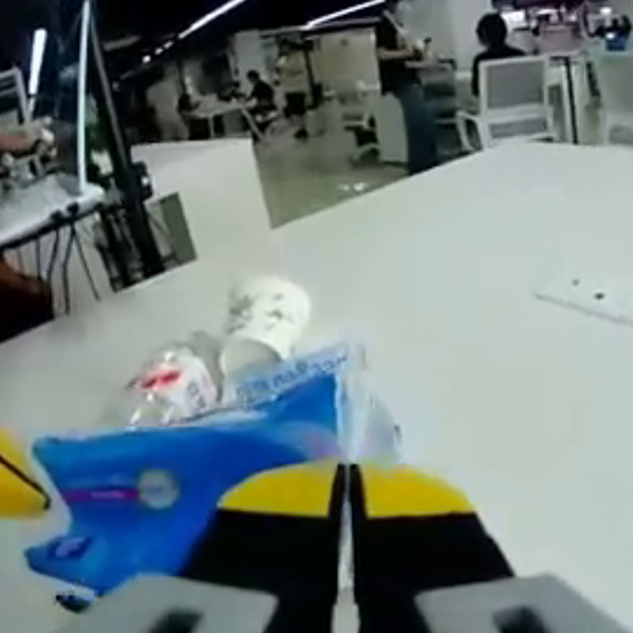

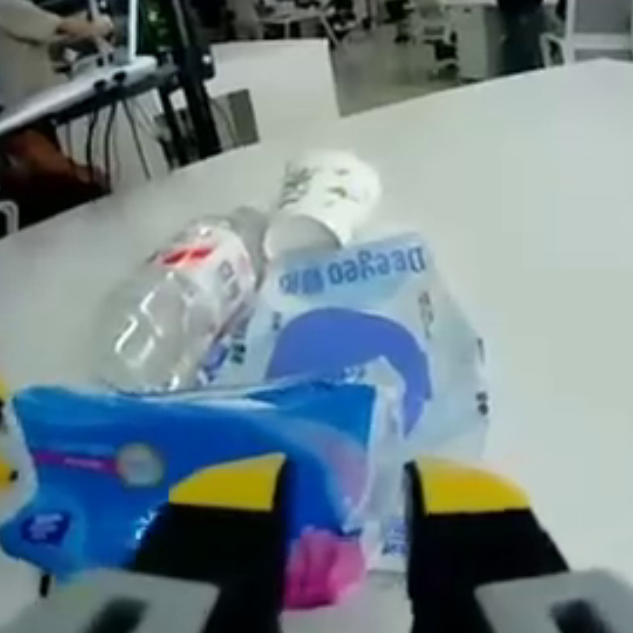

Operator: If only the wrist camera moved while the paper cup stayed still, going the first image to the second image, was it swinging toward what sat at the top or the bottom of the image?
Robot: The bottom.
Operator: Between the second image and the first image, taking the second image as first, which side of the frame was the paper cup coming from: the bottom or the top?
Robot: The top.
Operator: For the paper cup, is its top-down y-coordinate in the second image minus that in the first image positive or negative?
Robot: Negative.
